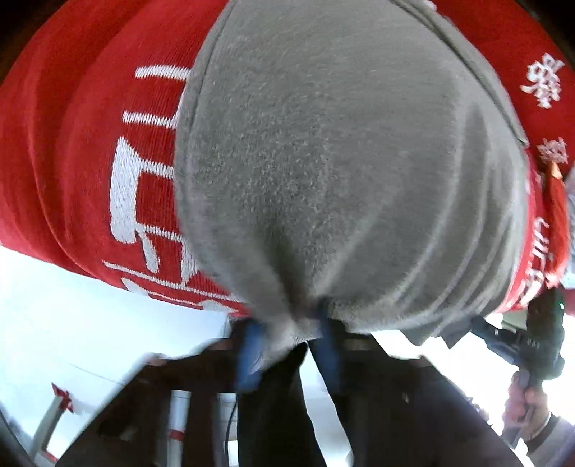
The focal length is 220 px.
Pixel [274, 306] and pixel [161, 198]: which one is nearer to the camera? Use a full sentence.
From the camera's viewpoint, the closer of pixel [274, 306] and pixel [161, 198] is pixel [161, 198].

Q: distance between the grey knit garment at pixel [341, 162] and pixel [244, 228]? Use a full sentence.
Taking depth into account, the grey knit garment at pixel [341, 162] and pixel [244, 228] are 4.8 centimetres apart.

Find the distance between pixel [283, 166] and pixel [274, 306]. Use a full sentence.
Measured in 3D, the distance from pixel [283, 166] to pixel [274, 306] is 6.8 centimetres.

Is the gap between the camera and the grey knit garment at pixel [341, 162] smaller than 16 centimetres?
yes

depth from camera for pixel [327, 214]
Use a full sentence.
The distance from the camera to pixel [327, 214] is 9.0 centimetres.

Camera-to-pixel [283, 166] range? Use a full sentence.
From where the picture was taken, pixel [283, 166] is about 7.9 centimetres away.

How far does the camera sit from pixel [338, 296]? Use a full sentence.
By my estimate, pixel [338, 296] is 11.5 centimetres from the camera.

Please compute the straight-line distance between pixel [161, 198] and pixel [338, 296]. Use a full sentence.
The Euclidean distance from pixel [161, 198] to pixel [338, 296] measures 10.1 centimetres.

